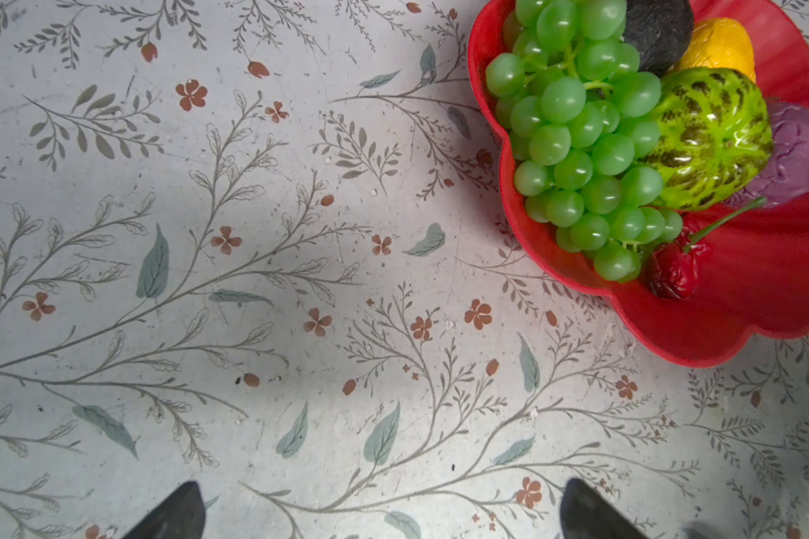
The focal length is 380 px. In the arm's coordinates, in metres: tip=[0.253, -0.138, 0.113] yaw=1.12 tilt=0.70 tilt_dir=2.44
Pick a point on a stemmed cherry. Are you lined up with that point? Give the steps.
Stemmed cherry: pixel (675, 269)
Going straight down, the gripper lands at: (334, 438)
Error right in the image ≈ 0.185 m
Error up in the image ≈ 0.083 m
Image right, in the arm's axes = (cos(yaw), sin(yaw)) = (cos(1.12), sin(1.12)) = (0.436, 0.900)
Image up, in the arm's axes = (-sin(yaw), cos(yaw)) = (-0.900, 0.436)
Move = error right × image right + error up × image up = 0.185 × (0.436, 0.900) + 0.083 × (-0.900, 0.436) = (0.006, 0.203) m
New position = tip + move = (0.253, -0.138) + (0.006, 0.203) = (0.259, 0.065) m
Distance to move = √(0.006² + 0.203²) = 0.203 m
Lined up (within 0.02 m)? 0.203 ≥ 0.02, so no
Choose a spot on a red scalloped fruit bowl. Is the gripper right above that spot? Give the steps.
Red scalloped fruit bowl: pixel (747, 312)
Going straight down, the gripper lands at: (334, 438)
Error right in the image ≈ 0.230 m
Error up in the image ≈ 0.061 m
Image right, in the arm's axes = (cos(yaw), sin(yaw)) = (cos(1.12), sin(1.12)) = (0.436, 0.900)
Image up, in the arm's axes = (-sin(yaw), cos(yaw)) = (-0.900, 0.436)
Move = error right × image right + error up × image up = 0.230 × (0.436, 0.900) + 0.061 × (-0.900, 0.436) = (0.045, 0.234) m
New position = tip + move = (0.253, -0.138) + (0.045, 0.234) = (0.298, 0.096) m
Distance to move = √(0.045² + 0.234²) = 0.238 m
Lined up (within 0.02 m)? 0.238 ≥ 0.02, so no
